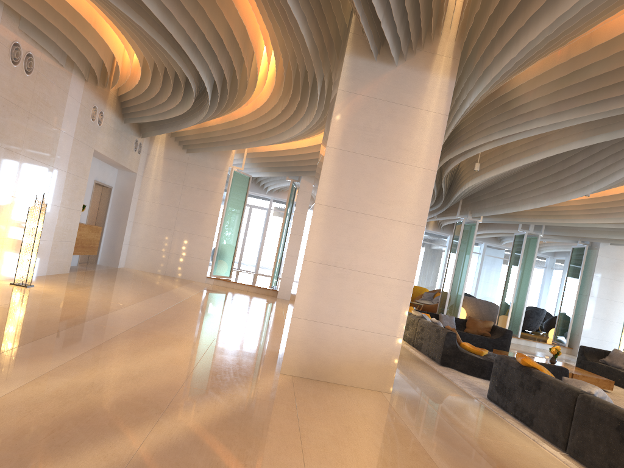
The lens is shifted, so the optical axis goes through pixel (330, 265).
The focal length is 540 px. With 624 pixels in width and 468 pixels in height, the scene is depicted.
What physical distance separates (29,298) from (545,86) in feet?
23.5

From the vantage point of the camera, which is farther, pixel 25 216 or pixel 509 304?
pixel 509 304

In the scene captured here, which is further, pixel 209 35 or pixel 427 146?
pixel 209 35

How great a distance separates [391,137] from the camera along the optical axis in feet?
19.3

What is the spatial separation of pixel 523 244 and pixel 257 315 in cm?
953

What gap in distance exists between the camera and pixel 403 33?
541 centimetres

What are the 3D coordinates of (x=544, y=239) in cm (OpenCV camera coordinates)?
(741, -88, 1874)

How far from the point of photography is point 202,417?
12.8ft

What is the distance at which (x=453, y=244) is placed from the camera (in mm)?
16868

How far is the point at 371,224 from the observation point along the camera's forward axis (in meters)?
5.89

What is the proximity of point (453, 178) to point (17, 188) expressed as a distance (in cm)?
973

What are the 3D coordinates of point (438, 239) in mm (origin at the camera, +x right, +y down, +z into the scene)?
(4721, -1114, 23680)

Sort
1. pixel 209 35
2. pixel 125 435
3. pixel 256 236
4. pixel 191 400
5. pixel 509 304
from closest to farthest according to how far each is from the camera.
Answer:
pixel 125 435 → pixel 191 400 → pixel 209 35 → pixel 509 304 → pixel 256 236

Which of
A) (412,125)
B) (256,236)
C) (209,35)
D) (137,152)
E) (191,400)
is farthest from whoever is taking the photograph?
(256,236)

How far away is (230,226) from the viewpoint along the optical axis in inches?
626

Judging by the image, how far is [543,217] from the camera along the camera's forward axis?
569 inches

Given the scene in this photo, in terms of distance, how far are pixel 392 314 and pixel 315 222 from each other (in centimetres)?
132

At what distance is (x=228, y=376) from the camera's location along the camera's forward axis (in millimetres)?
5228

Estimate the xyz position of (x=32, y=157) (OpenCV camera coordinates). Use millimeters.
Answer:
(-4732, -1709, 8578)

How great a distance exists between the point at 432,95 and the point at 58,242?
25.5 ft

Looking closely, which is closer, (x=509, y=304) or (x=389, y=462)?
(x=389, y=462)

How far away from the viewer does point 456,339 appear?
891 cm

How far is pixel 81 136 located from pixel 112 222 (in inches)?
178
